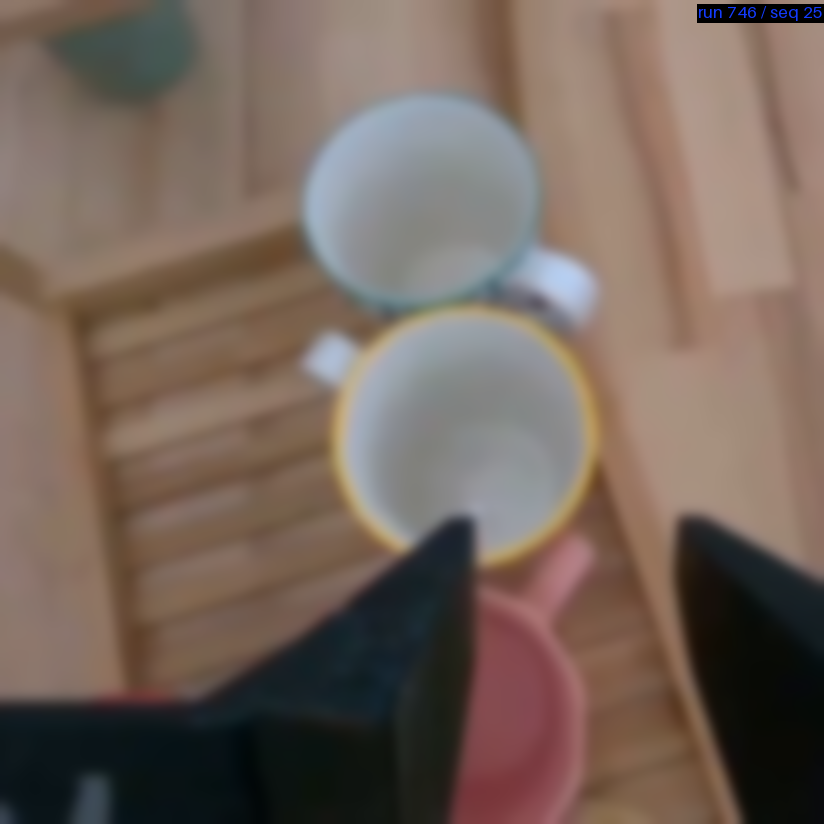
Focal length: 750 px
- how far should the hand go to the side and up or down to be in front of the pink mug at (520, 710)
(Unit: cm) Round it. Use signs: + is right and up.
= [-1, -16]
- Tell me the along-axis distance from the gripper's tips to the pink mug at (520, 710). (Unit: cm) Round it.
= 15
